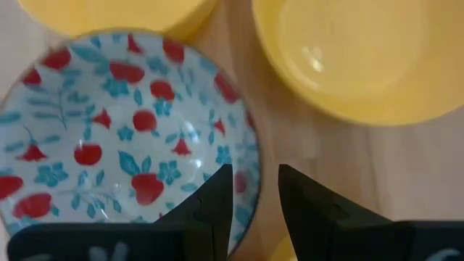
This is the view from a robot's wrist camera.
[request] the 3d offset from hand to the top yellow bowl located at (365, 54) in hand frame
Measure in inches. A rough figure will do.
[reply] 3 right, 2 up, 2 forward
